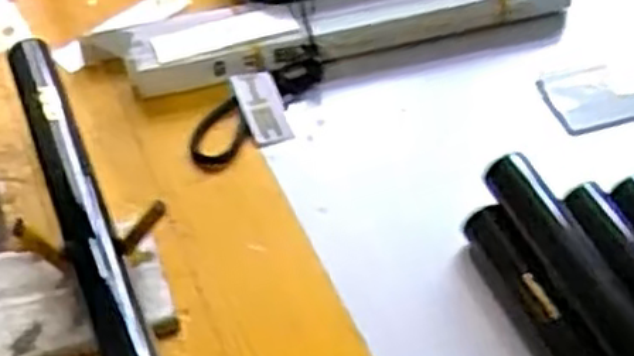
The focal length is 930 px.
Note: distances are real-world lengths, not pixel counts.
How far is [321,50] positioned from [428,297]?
141mm

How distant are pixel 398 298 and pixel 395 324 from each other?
0.035ft

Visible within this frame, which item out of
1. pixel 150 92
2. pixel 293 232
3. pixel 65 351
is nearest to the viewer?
pixel 65 351

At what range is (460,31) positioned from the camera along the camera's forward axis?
18.49 inches

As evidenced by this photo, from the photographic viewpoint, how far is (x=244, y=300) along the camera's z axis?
1.197ft

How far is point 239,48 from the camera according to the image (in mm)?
439

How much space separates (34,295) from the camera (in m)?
0.355

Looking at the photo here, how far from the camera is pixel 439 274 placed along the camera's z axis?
1.221 feet

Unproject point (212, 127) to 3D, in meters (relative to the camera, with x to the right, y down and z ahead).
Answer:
(-0.048, -0.023, 0.426)

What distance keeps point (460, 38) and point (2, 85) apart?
0.228 m

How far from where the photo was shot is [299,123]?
434mm

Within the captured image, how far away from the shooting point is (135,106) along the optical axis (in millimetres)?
433

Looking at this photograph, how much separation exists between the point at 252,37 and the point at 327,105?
4.9 centimetres

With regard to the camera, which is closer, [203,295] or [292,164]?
[203,295]

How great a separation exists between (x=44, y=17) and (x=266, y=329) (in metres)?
0.239

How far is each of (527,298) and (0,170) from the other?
0.752ft

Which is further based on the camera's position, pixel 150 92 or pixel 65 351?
pixel 150 92

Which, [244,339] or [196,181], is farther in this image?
[196,181]

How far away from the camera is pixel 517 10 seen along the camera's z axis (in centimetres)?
47.5

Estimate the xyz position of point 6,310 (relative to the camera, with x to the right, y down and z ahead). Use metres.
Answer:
(-0.117, 0.050, 0.350)

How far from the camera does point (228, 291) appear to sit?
1.205ft

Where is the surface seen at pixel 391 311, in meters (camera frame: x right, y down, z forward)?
(0.029, 0.052, 0.365)

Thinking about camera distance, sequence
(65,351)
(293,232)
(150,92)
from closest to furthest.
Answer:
(65,351), (293,232), (150,92)
